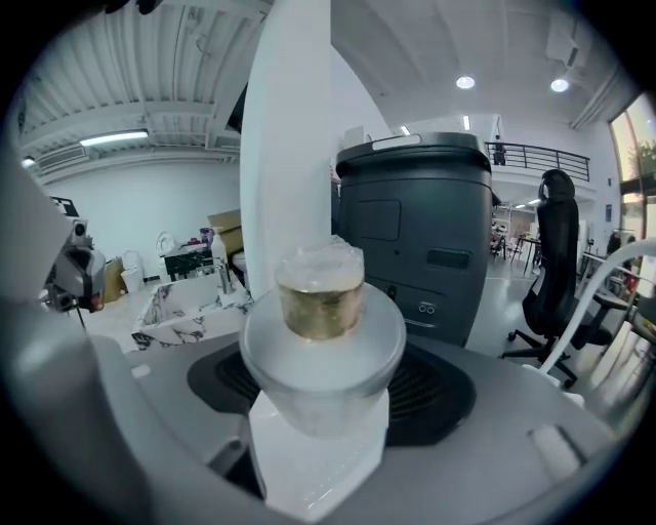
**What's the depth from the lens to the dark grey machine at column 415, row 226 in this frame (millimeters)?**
Around 405 mm.

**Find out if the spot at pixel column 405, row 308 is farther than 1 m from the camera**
No.

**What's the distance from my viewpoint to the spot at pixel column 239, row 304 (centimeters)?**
Around 51.1 cm.

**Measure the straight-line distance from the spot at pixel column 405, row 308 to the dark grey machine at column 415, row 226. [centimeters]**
Around 26.1 cm.

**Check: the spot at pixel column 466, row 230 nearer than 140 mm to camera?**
No.

